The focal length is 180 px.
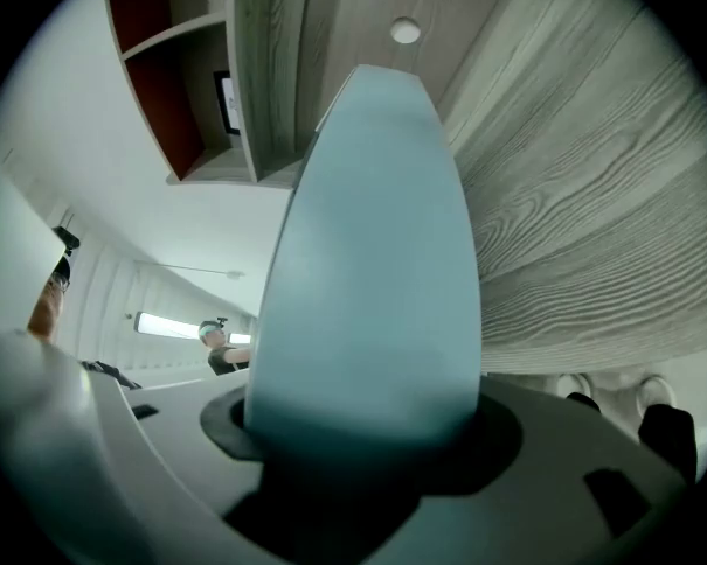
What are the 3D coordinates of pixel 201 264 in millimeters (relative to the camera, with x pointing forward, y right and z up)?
(1135, -1195, 138)

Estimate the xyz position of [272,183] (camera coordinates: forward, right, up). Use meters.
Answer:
(0.326, -0.171, 0.209)

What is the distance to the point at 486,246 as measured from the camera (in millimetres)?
176

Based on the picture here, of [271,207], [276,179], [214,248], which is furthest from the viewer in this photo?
[214,248]

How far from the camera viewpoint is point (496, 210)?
0.16 meters

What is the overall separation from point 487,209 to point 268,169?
0.42m

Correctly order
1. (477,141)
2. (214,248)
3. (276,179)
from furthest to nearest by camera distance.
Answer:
(214,248) > (276,179) > (477,141)

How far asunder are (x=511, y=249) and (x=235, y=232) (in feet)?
3.20

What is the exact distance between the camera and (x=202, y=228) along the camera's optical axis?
70.7cm

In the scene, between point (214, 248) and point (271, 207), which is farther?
point (214, 248)

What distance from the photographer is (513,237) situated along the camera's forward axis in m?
0.14

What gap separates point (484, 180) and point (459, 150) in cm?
9.9

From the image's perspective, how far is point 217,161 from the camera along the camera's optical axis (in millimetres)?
314

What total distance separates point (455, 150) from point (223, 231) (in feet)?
3.14

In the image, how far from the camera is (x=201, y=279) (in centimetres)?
152.9

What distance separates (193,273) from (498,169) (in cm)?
213.2

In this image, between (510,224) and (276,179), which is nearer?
(510,224)

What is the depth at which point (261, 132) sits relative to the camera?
0.26 metres

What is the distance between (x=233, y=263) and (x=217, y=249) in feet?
0.67

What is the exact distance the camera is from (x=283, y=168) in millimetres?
339

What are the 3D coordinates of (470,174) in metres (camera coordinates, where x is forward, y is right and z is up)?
(0.204, 0.170, 0.156)

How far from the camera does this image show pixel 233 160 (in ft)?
1.06
